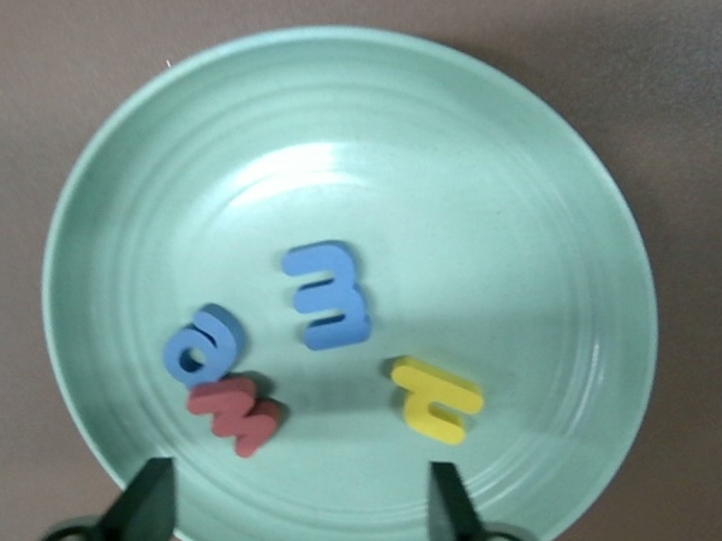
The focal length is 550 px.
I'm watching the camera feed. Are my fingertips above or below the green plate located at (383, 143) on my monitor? below
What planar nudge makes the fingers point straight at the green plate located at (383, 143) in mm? 25 mm right, 108 mm up
